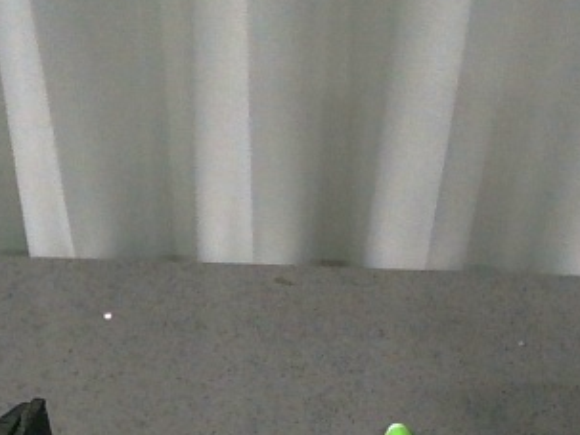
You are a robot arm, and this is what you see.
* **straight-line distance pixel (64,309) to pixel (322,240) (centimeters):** 23
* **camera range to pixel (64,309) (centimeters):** 58
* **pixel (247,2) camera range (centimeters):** 53
